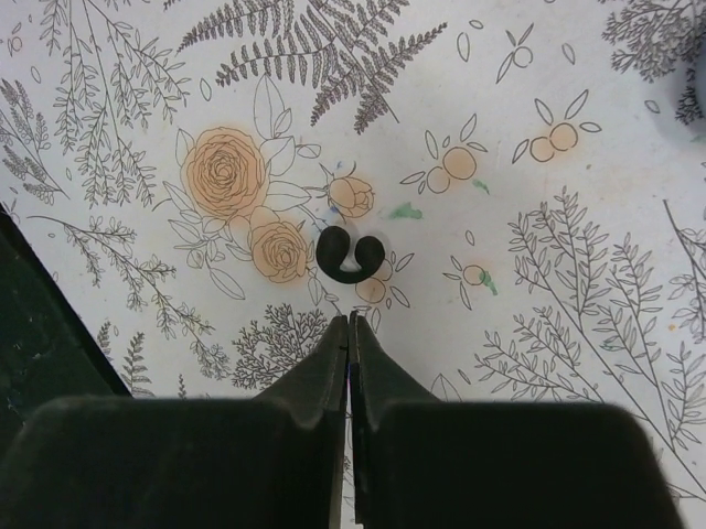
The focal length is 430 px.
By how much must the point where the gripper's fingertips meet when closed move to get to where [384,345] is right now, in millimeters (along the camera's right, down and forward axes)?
(14, 13, 34)

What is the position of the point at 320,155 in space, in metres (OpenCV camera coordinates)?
(-0.013, -0.046, 0.175)

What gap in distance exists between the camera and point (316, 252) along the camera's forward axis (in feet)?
0.60

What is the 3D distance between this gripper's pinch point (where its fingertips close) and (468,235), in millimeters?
58

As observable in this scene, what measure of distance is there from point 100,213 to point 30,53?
0.261 feet

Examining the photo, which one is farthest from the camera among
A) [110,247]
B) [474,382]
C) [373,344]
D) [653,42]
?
[110,247]

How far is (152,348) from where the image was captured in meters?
0.21

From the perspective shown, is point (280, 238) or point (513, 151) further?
point (280, 238)

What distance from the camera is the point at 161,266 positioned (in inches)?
8.00

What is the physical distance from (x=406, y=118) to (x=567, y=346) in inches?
4.21

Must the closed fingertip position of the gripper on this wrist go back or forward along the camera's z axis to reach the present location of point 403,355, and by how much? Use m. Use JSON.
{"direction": "forward", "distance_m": 0.033}

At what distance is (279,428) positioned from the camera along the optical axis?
0.04 m

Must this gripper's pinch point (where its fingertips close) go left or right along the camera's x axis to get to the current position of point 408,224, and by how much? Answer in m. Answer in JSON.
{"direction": "right", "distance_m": 0.023}

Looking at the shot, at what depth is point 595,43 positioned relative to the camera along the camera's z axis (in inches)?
5.70

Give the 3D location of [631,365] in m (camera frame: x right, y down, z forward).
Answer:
(0.104, 0.036, 0.161)

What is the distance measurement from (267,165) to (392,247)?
62 mm

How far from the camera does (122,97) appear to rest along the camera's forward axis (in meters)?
0.19

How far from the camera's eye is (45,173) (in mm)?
210

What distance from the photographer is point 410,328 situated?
0.588 ft

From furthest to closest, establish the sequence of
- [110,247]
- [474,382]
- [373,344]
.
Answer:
[110,247] > [474,382] > [373,344]

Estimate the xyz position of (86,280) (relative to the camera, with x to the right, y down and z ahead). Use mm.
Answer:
(-134, 6, 216)

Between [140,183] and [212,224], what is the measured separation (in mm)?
40

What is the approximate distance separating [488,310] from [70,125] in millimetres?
207

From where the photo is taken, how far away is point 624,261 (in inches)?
6.09

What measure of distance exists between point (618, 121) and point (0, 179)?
0.28 metres

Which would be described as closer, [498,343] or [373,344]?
[373,344]
